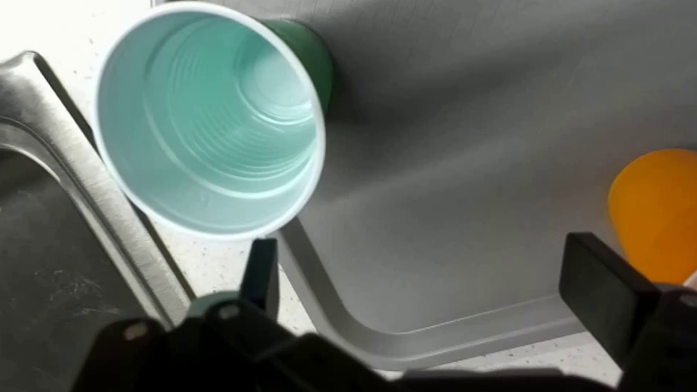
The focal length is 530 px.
Question: Can you tell how far the spot at (x=686, y=233) is from the camera? Tell me briefly.
Answer: Measured from the camera, the spot at (x=686, y=233) is 214 millimetres away.

Question: Distance from camera to the spot at (x=107, y=68): does it exceed 150 millimetres? (Y/N)
Answer: Y

Question: Can you tell how far the spot at (x=132, y=154) is from the camera? Tell me briefly.
Answer: Seen from the camera, the spot at (x=132, y=154) lies at a depth of 215 millimetres.

Question: How much distance separates the camera from the spot at (x=356, y=41)? Tell me briefly.
Answer: The spot at (x=356, y=41) sits 289 millimetres from the camera.

Question: Distance of the spot at (x=269, y=228) from the lens? Tell me briefly.
Answer: The distance from the camera to the spot at (x=269, y=228) is 212 millimetres.

